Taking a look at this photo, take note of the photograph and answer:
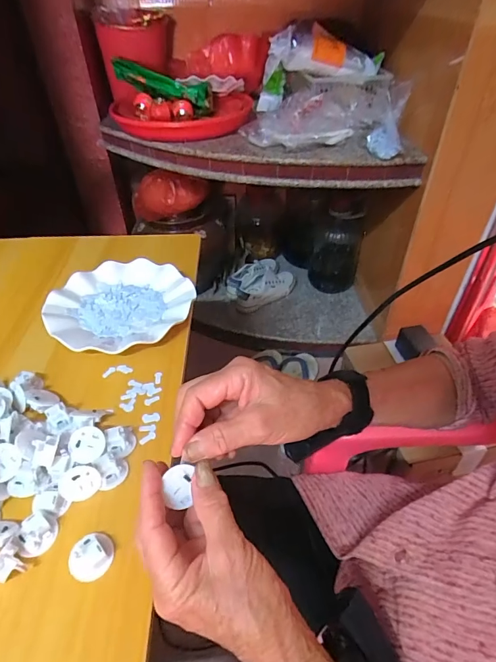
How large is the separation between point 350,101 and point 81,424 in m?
0.85

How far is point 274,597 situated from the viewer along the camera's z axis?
0.25 meters

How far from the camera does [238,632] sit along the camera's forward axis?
9.26 inches

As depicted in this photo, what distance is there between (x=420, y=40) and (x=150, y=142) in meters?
0.64

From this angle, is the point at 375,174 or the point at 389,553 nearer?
the point at 389,553

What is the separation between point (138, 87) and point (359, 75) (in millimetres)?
554

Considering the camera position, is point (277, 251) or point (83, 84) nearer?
point (83, 84)

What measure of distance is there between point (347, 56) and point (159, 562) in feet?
3.37

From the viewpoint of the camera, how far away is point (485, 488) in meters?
0.34

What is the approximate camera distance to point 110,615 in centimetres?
28.7

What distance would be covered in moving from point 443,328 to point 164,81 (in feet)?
3.19

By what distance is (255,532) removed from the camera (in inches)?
16.71

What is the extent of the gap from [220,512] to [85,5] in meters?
1.34

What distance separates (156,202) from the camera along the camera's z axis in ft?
3.70

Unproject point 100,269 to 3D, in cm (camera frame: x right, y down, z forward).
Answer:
(-21.4, -8.9, 57.4)

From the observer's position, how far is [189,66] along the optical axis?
1064 mm

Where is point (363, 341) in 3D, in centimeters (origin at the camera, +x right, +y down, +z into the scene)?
(34.4, 3.2, 118.1)

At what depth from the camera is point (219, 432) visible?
0.29 meters

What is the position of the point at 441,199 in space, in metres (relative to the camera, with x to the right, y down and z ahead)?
(0.424, -0.289, 0.867)

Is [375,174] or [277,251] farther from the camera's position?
[277,251]

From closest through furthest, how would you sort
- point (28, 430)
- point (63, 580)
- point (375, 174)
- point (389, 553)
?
point (63, 580) < point (389, 553) < point (28, 430) < point (375, 174)

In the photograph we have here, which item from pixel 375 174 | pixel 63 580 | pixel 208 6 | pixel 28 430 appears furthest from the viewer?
pixel 208 6

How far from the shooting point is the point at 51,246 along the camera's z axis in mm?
675
